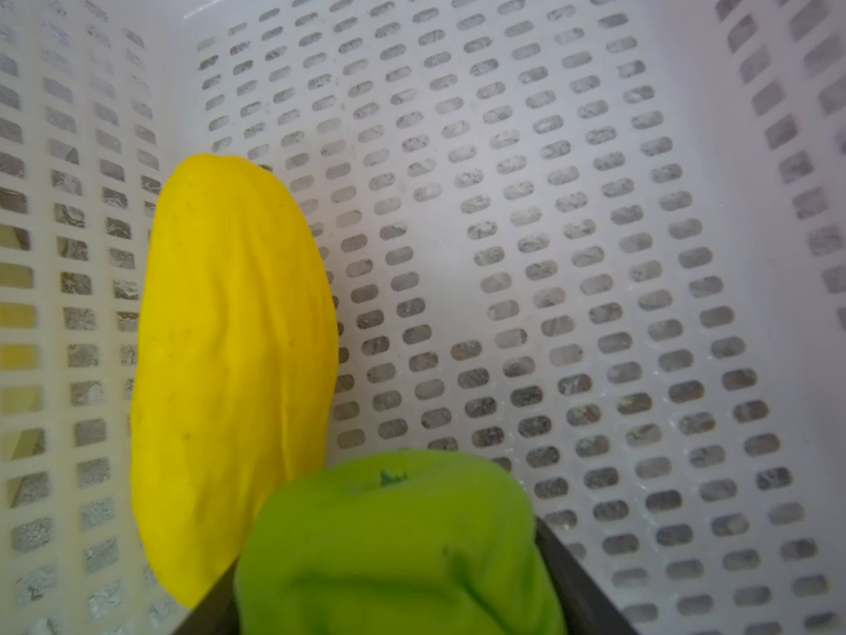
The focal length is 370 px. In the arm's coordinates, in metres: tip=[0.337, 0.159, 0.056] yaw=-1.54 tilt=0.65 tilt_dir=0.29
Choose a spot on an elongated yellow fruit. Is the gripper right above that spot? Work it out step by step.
Elongated yellow fruit: pixel (239, 326)
Where the gripper would land: (417, 496)
Error right in the image: about -0.036 m
Error up in the image: about 0.050 m
Image right, in the arm's axes = (cos(yaw), sin(yaw)) = (cos(-1.54), sin(-1.54)) = (0.031, -1.000)
Image up, in the arm's axes = (-sin(yaw), cos(yaw)) = (1.000, 0.031)
Move = error right * image right + error up * image up = -0.036 * (0.031, -1.000) + 0.050 * (1.000, 0.031) = (0.049, 0.038) m
New position = tip + move = (0.337, 0.159) + (0.049, 0.038) = (0.386, 0.197) m
Distance to move = sqrt(0.049^2 + 0.038^2) = 0.062 m
Lined up (within 0.02 m)? 0.062 >= 0.02, so no
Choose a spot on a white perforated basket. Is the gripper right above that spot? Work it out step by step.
White perforated basket: pixel (614, 198)
Where the gripper would land: (417, 496)
Error right in the image: about 0.071 m
Error up in the image: about 0.096 m
Image right, in the arm's axes = (cos(yaw), sin(yaw)) = (cos(-1.54), sin(-1.54)) = (0.031, -1.000)
Image up, in the arm's axes = (-sin(yaw), cos(yaw)) = (1.000, 0.031)
Move = error right * image right + error up * image up = 0.071 * (0.031, -1.000) + 0.096 * (1.000, 0.031) = (0.098, -0.068) m
New position = tip + move = (0.337, 0.159) + (0.098, -0.068) = (0.435, 0.091) m
Distance to move = sqrt(0.098^2 + (-0.068)^2) = 0.119 m
Lined up (within 0.02 m)? 0.119 >= 0.02, so no
